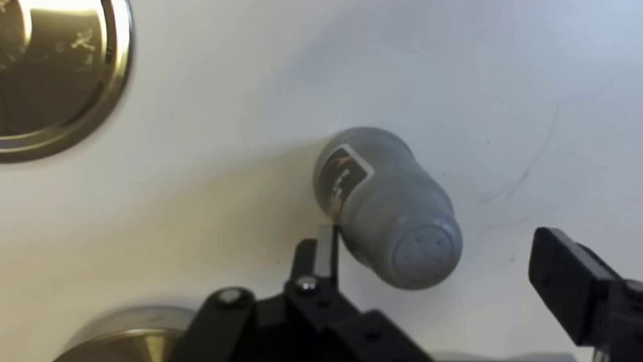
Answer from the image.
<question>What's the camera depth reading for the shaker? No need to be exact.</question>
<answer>approximately 139 millimetres</answer>
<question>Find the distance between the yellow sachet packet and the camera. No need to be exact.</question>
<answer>I can't answer that: there isn't a yellow sachet packet in the photo.</answer>
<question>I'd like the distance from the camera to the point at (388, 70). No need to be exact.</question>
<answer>approximately 189 millimetres</answer>
